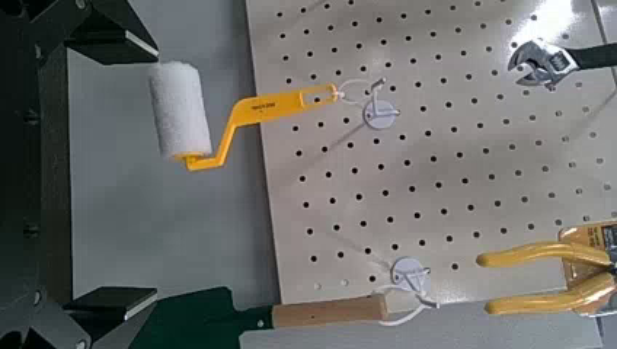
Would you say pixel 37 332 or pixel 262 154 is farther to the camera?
pixel 262 154

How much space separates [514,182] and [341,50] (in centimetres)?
24.1

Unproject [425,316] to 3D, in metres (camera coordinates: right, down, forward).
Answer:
(0.129, 0.156, 0.349)

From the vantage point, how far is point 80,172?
40.4cm

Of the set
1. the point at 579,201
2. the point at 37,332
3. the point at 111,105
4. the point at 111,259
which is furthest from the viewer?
the point at 111,105

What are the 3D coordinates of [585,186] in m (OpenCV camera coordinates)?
(0.290, 0.011, 0.329)

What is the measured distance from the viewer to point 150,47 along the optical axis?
0.123 meters

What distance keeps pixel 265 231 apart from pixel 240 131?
12.9cm

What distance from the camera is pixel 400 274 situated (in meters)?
0.326

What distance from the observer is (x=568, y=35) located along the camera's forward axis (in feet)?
1.158

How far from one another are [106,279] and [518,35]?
56.7cm

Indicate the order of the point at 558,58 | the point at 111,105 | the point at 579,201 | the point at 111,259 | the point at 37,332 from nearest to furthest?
the point at 37,332 < the point at 558,58 < the point at 579,201 < the point at 111,259 < the point at 111,105

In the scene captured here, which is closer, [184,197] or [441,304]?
[441,304]

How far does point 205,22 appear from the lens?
1.373 feet

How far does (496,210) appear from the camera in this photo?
1.087ft

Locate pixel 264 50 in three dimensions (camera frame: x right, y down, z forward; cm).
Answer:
(-5.5, -15.1, 37.4)

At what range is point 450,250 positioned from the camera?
32.9cm

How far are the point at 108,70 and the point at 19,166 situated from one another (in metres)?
0.437

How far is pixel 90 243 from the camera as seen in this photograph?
390 mm

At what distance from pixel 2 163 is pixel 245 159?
0.329 metres

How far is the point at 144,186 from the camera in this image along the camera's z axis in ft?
1.293

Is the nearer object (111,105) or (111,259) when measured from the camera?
(111,259)

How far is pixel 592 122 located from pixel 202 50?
0.466m
